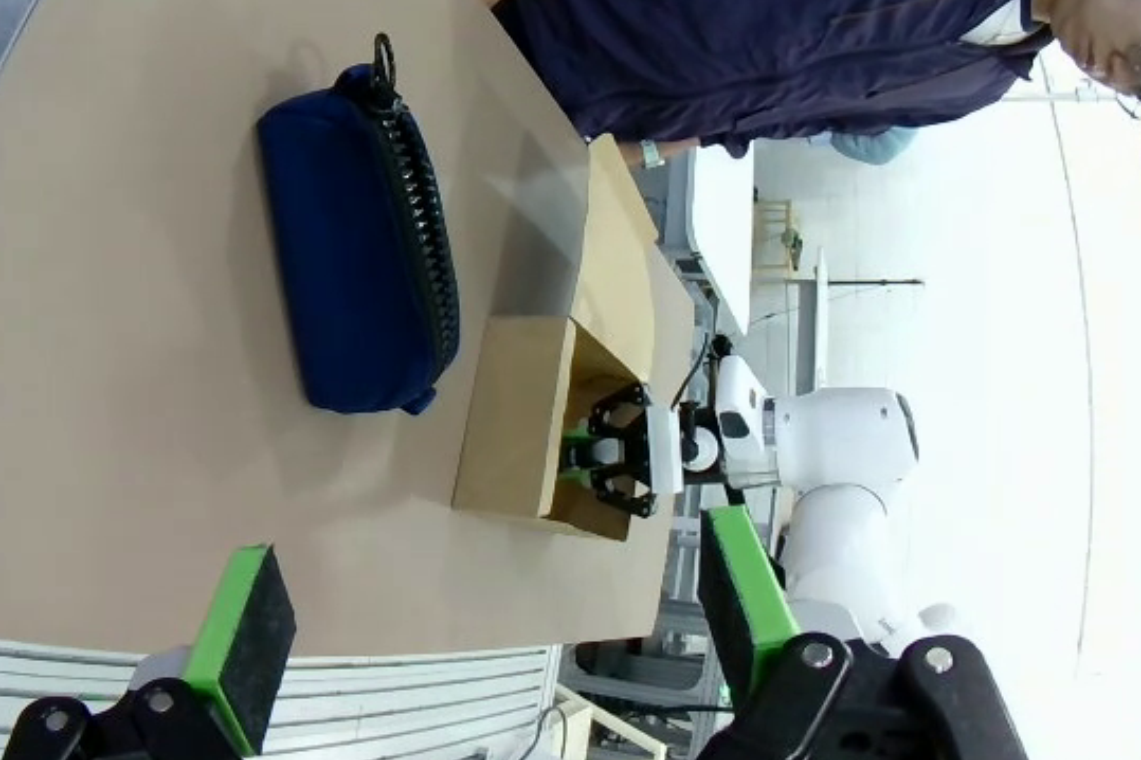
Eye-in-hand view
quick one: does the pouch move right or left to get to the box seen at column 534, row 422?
right
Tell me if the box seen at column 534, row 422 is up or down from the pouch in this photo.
down
